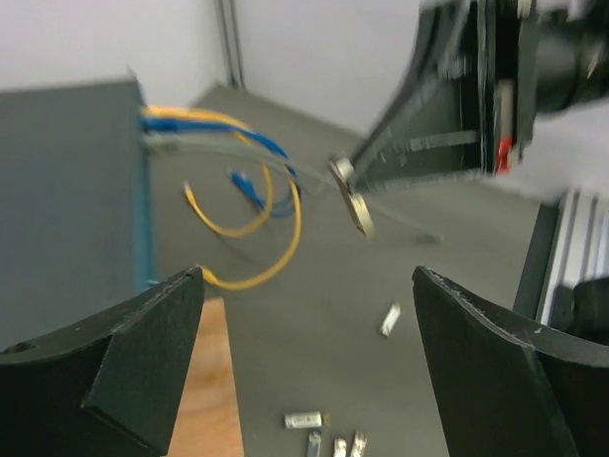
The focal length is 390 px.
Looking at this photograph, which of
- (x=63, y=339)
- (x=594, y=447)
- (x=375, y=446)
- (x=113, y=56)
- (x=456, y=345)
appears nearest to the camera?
(x=594, y=447)

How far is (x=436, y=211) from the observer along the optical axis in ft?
2.19

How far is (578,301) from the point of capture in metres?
0.46

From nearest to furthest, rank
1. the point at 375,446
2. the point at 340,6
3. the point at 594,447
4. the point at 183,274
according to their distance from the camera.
the point at 594,447
the point at 183,274
the point at 375,446
the point at 340,6

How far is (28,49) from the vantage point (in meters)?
0.49

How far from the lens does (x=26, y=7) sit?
471mm

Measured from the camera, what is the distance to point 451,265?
0.61 meters

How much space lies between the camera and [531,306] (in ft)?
1.88

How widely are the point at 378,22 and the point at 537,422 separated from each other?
2.298 ft

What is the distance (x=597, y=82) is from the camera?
0.22 m

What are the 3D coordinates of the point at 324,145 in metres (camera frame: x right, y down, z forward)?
(0.040, -0.164, 0.764)

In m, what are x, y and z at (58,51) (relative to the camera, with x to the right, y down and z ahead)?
(-0.340, -0.245, 0.527)

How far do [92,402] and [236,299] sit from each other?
1.647 ft

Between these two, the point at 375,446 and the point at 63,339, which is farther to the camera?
the point at 375,446

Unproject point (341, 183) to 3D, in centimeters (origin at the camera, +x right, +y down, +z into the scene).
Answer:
(2.3, -2.7, 23.8)

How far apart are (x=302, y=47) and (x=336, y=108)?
0.14 metres

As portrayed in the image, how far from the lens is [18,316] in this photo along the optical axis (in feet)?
0.77

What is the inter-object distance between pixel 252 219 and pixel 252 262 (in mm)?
82

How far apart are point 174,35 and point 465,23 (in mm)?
645

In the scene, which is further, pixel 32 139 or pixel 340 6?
pixel 340 6

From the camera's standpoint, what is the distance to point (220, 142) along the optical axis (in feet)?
1.25

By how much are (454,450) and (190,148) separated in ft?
1.10

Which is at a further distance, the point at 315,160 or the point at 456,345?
the point at 315,160
